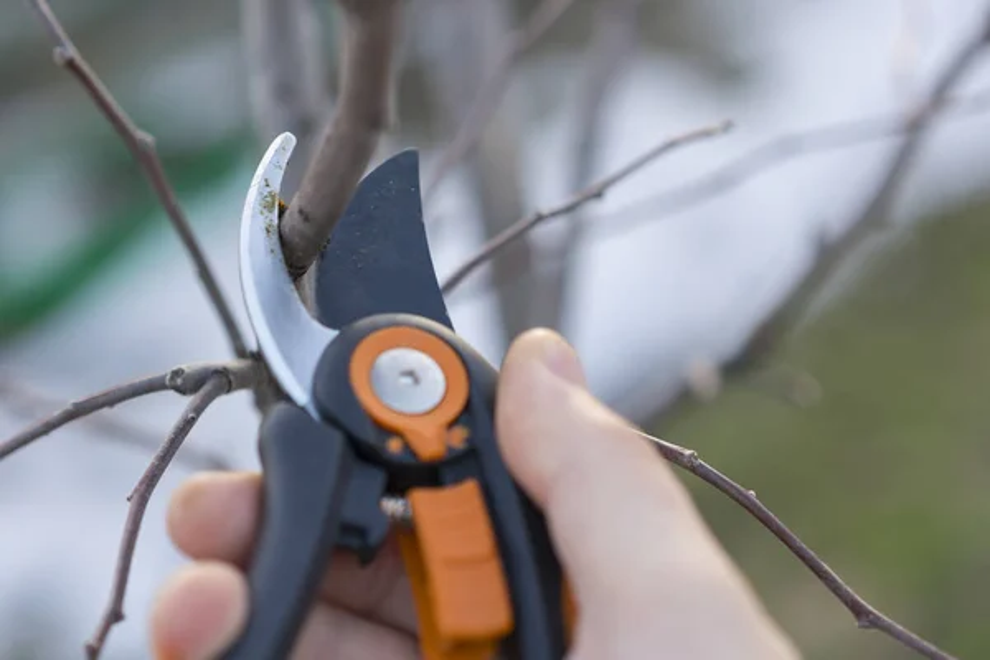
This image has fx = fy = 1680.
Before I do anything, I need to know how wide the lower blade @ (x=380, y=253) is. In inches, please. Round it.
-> 1 in
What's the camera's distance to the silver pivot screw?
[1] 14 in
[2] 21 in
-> [1] 14 in
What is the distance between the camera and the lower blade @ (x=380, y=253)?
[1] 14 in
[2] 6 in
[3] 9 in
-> [1] 14 in
